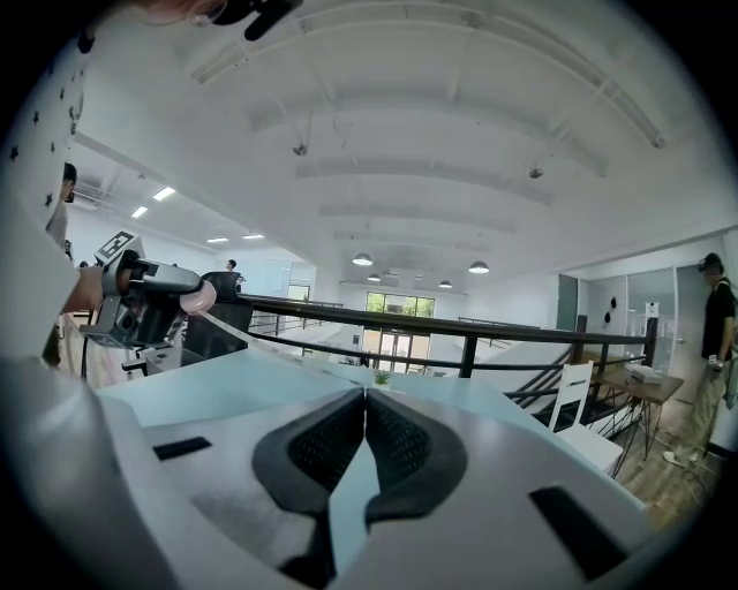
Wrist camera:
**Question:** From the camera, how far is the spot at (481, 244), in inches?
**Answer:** Approx. 195.7 in.

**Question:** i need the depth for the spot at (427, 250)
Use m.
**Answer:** Approx. 5.942 m.

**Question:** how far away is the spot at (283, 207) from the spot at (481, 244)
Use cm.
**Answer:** Approx. 584.1 cm.

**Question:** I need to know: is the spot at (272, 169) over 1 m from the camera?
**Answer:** Yes.

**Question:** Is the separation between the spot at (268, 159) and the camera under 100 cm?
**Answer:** No.

